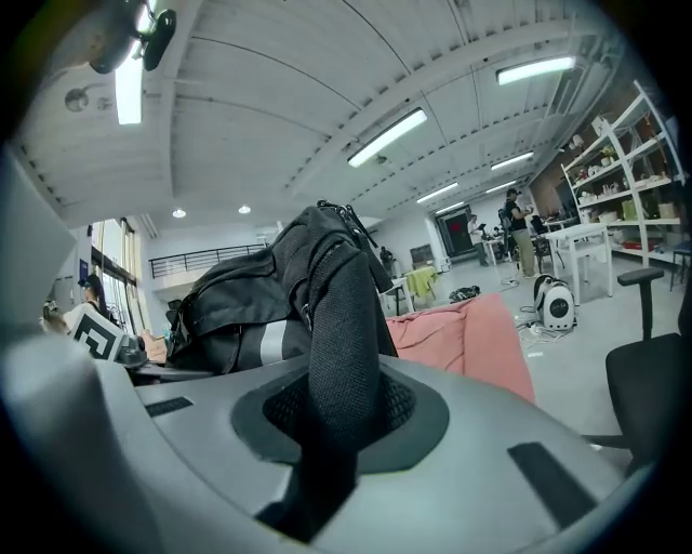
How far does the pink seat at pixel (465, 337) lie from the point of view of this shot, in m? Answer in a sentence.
The camera's distance to the pink seat at pixel (465, 337) comes out to 0.39 m.
